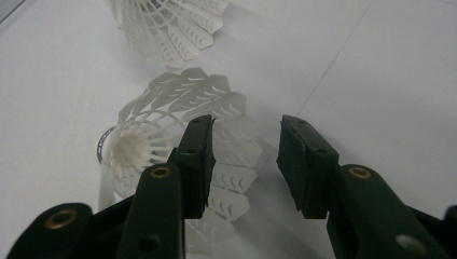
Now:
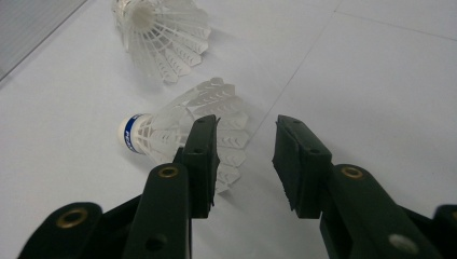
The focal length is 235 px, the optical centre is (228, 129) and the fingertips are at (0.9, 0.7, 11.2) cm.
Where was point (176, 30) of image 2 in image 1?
[181, 2]
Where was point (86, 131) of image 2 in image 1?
[71, 124]
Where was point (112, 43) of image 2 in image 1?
[102, 15]
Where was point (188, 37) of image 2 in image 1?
[197, 11]
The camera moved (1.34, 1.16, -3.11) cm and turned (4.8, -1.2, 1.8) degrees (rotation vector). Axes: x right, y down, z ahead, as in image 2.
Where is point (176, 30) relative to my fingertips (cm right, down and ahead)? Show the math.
Same point in image 1: (181, 2)
Lens distortion: small
Without the rotation = (181, 2) rotated by (-4.8, 1.2, -1.8) degrees = (184, 28)
Parallax in x = 184 - 176 = 8 px, too small to triangulate
Depth ≈ 19.7 cm
Right of the camera = (x - centre x) × depth / focal length = (176 - 228) × 19.7 / 235 = -4.4 cm
Down from the camera = (y - centre y) × depth / focal length = (30 - 129) × 19.7 / 235 = -8.3 cm
From the fingertips = (right, down, depth) - fingertips = (-4.4, -8.3, 19.7) - (0.9, 0.7, 11.2) = (-5.3, -9.0, 8.5) cm
Would closing now pinch that exact spot? no
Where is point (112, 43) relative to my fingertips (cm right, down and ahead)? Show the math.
Same point in image 1: (102, 15)
Lens distortion: small
Without the rotation = (102, 15) rotated by (-4.8, 1.2, -1.8) degrees = (109, 43)
Parallax in x = 109 - 112 = -3 px, too small to triangulate
Depth ≈ 22.0 cm
Right of the camera = (x - centre x) × depth / focal length = (112 - 228) × 22.0 / 235 = -10.9 cm
Down from the camera = (y - centre y) × depth / focal length = (43 - 129) × 22.0 / 235 = -8.1 cm
From the fingertips = (right, down, depth) - fingertips = (-10.9, -8.1, 22.0) - (0.9, 0.7, 11.2) = (-11.8, -8.8, 10.8) cm
Would closing now pinch that exact spot? no
